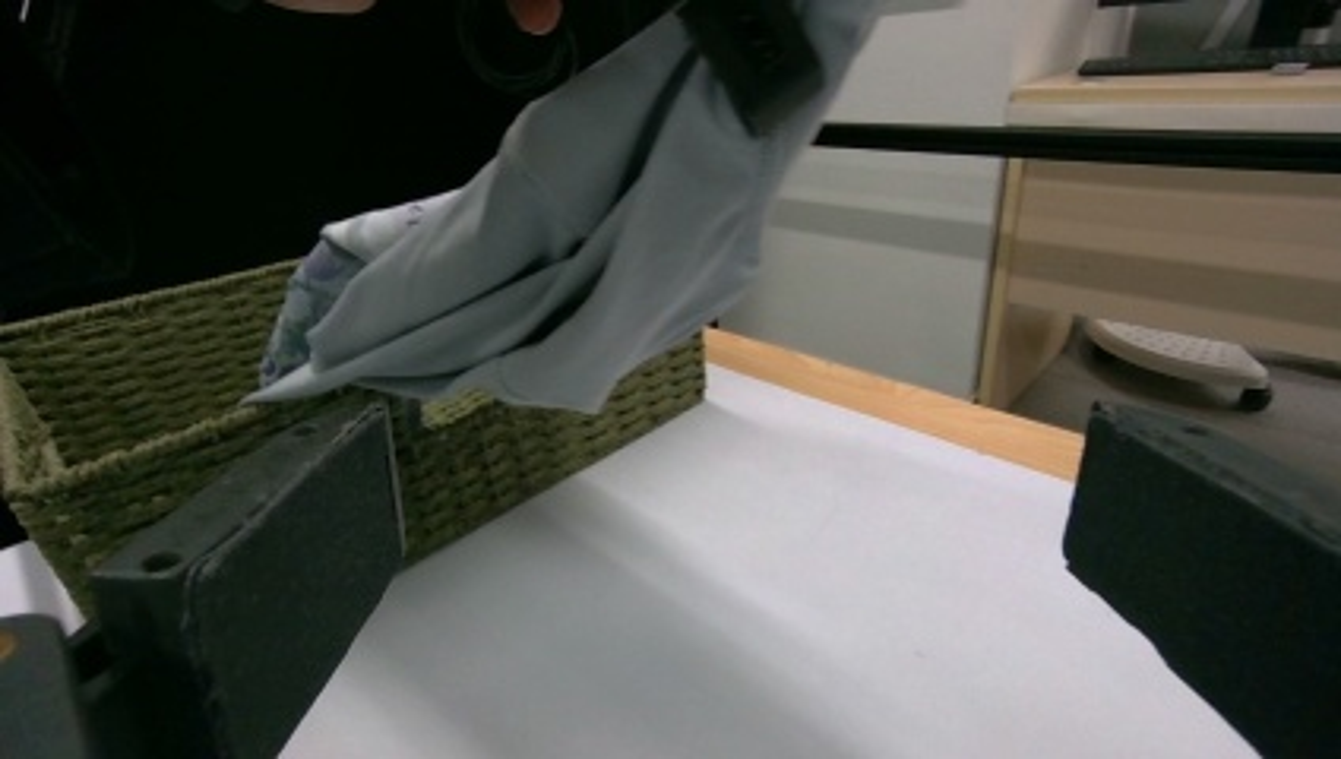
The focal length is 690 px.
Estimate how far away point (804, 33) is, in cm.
16.6
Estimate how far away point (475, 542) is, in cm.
39.6
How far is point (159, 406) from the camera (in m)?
0.490
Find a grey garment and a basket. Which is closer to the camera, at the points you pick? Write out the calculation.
Grey garment: pixel (564, 267), depth ≈ 20.7 cm
Basket: pixel (128, 371), depth ≈ 47.1 cm
Depths: 20.7 < 47.1
Closer to the camera: grey garment
